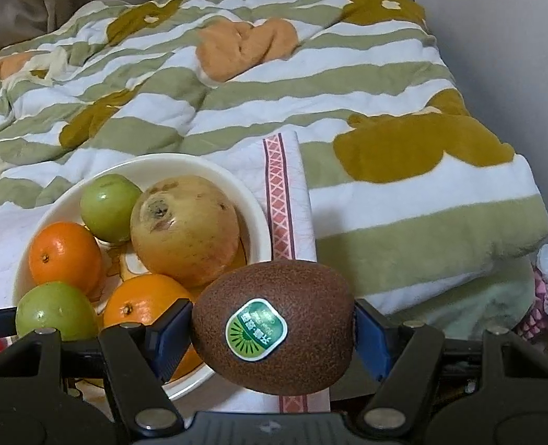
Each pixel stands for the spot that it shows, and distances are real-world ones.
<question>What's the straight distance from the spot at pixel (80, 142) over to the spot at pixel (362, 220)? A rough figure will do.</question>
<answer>566 millimetres.</answer>
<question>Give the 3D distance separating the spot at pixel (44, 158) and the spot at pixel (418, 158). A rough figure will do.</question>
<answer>676 millimetres.</answer>
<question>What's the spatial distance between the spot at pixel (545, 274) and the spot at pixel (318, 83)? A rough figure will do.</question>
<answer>514 millimetres.</answer>
